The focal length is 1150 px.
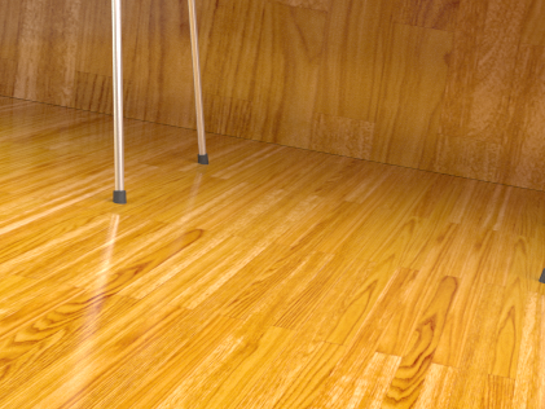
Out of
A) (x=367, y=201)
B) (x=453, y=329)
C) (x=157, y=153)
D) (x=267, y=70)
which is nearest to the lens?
(x=453, y=329)

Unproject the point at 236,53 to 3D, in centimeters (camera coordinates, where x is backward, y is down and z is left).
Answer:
(-214, -28, 7)

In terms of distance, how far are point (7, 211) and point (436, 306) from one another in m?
0.53

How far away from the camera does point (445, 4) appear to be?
203 cm

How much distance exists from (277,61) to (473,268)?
82 centimetres

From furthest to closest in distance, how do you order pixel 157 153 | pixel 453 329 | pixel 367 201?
pixel 157 153 > pixel 367 201 > pixel 453 329

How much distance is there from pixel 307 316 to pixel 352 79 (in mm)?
1011

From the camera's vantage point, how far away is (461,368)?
3.47 ft

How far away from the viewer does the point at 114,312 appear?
1094 millimetres

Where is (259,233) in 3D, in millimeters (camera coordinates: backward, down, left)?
(-1465, 37, 16)

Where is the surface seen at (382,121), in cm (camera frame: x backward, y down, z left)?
(-210, -15, -20)

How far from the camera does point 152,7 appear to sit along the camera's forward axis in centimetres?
217

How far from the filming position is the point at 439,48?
2.05 metres

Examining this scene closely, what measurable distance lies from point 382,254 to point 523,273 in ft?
0.60

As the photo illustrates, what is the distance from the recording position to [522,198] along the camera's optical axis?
1.95m

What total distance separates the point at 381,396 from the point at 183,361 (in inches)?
6.7

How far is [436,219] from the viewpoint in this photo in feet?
5.55

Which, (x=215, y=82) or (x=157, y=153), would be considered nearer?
(x=157, y=153)

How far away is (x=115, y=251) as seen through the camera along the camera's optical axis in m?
1.30

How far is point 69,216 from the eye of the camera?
1.42 metres

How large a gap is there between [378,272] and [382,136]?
0.78 meters

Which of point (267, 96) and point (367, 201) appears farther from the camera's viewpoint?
point (267, 96)
